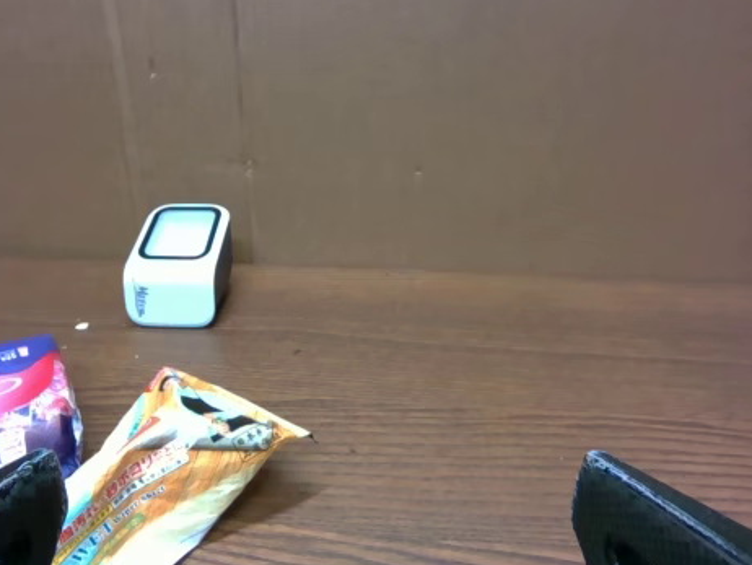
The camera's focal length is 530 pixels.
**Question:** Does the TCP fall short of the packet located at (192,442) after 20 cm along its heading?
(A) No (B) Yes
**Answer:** (A)

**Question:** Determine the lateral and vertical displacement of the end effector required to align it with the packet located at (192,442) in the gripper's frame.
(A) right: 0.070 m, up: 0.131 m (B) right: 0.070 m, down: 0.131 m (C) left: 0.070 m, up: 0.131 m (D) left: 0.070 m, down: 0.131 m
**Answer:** (D)

